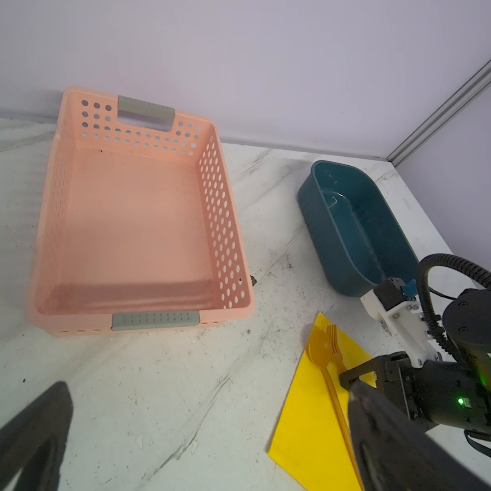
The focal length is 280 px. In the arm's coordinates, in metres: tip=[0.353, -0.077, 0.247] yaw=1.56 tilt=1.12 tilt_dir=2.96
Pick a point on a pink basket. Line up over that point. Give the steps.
Pink basket: at (139, 249)
Where the gripper would land: (134, 437)
Offset right in the picture ≈ -0.024 m
Offset up in the picture ≈ 0.195 m
Picture right, in the arm's axes = (cos(yaw), sin(yaw)) = (cos(1.56), sin(1.56)) = (0.011, 1.000)
Picture up, in the arm's axes = (-sin(yaw), cos(yaw)) = (-1.000, 0.011)
Move = offset right × picture right + offset up × picture up = -0.024 × (0.011, 1.000) + 0.195 × (-1.000, 0.011) = (-0.195, -0.022) m
New position = tip + move = (0.353, -0.077) + (-0.195, -0.022) = (0.158, -0.099) m
Length of the move = √((-0.195)² + (-0.022)²) = 0.196 m
Lined up already (within 0.02 m)? 0.196 ≥ 0.02, so no
